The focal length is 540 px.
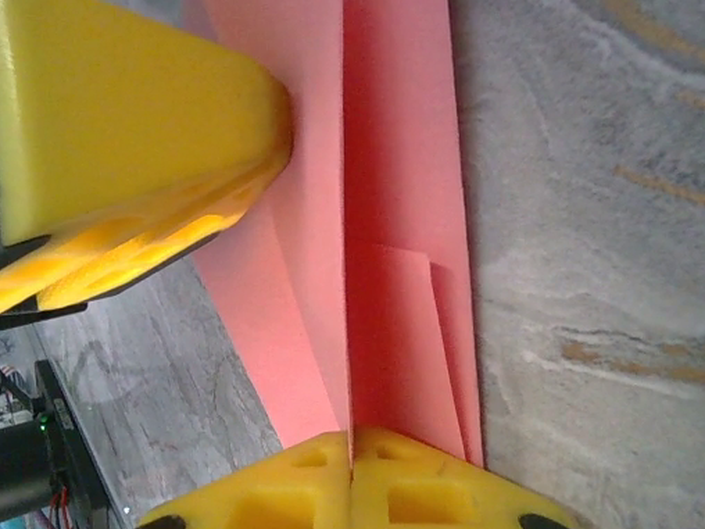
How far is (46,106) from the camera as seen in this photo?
0.207ft

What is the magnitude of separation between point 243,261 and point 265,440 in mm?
48

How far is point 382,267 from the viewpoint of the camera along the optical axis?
0.277 ft

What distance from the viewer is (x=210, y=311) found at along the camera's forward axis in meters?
0.157

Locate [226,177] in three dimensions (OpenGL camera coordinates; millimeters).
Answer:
(-19, 13, -79)

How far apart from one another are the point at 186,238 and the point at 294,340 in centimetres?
3.0

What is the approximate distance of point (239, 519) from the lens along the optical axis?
0.231ft

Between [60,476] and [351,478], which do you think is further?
[60,476]

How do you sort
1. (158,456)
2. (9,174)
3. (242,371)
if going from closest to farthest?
1. (9,174)
2. (242,371)
3. (158,456)

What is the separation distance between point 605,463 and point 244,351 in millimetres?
86

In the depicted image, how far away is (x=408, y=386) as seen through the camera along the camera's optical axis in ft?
0.279

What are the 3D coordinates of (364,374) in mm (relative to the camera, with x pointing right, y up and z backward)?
(2, -18, -91)

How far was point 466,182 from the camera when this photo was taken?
7.6cm

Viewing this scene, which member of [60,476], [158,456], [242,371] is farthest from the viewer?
[60,476]

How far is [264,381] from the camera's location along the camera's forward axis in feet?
0.408

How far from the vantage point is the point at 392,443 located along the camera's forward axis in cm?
8.4

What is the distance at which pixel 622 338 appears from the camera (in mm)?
61

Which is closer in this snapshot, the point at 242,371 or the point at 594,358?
the point at 594,358

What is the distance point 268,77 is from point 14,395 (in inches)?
19.20

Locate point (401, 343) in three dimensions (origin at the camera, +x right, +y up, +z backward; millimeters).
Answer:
(8, -12, -84)

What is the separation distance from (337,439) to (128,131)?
55 mm

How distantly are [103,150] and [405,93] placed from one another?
4.1cm

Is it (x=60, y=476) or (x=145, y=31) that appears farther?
(x=60, y=476)
